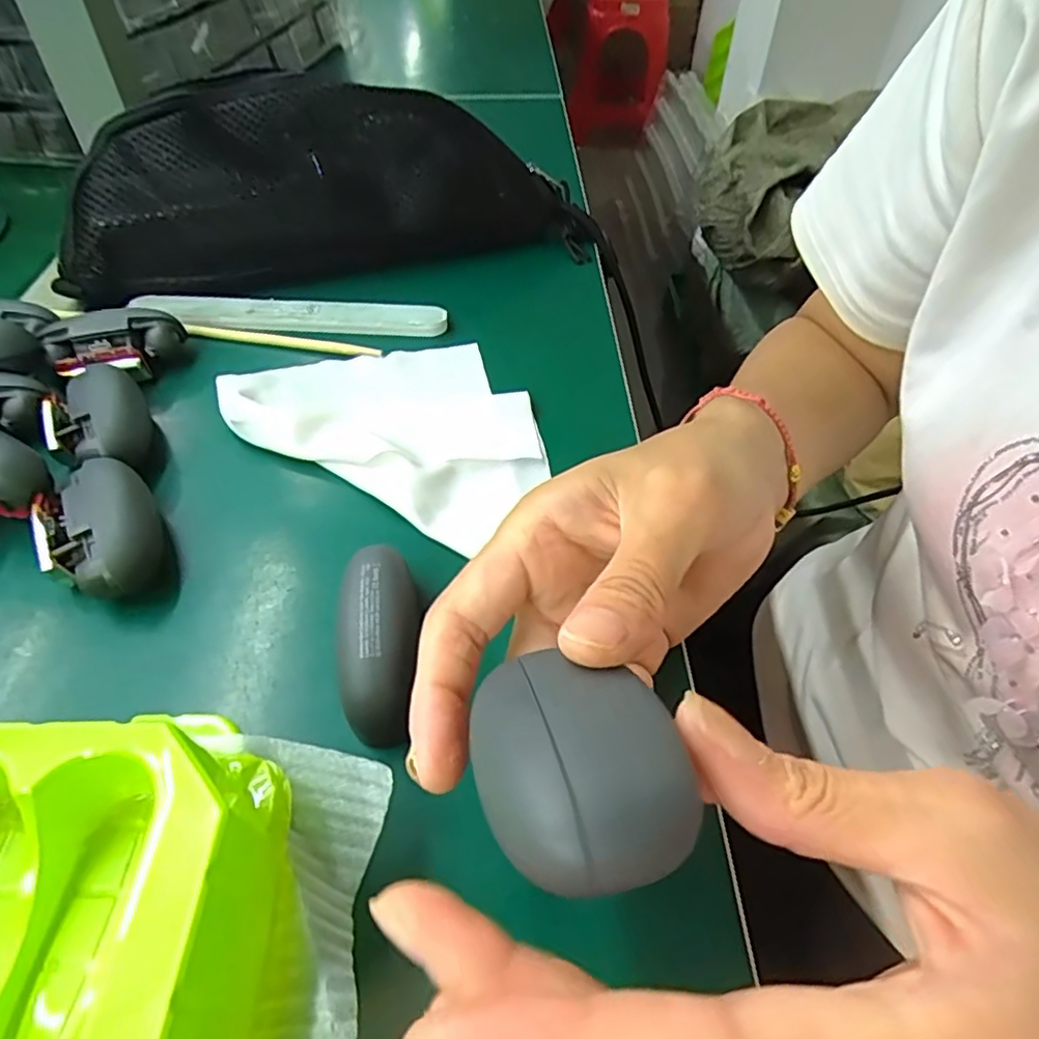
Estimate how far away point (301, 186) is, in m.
0.342
